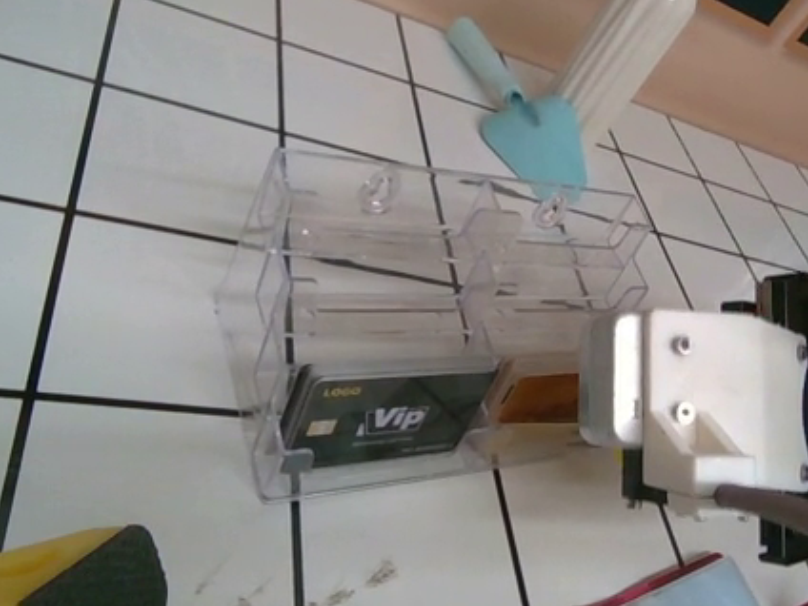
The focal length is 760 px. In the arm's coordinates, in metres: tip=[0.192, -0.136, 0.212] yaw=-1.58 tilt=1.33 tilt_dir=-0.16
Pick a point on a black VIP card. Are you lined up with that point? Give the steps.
Black VIP card: pixel (351, 420)
Going straight down, the gripper lands: below the image
Error right in the image ≈ 0.020 m
Error up in the image ≈ 0.143 m
Image right, in the arm's axes = (cos(yaw), sin(yaw)) = (cos(-1.58), sin(-1.58)) = (-0.009, -1.000)
Image up, in the arm's axes = (-sin(yaw), cos(yaw)) = (1.000, -0.009)
Move = error right × image right + error up × image up = 0.020 × (-0.009, -1.000) + 0.143 × (1.000, -0.009) = (0.143, -0.021) m
Target = tip + move = (0.192, -0.136) + (0.143, -0.021) = (0.335, -0.157) m
Distance to move = √(0.143² + (-0.021)²) = 0.145 m
Lined up (within 0.02 m)? 0.145 ≥ 0.02, so no
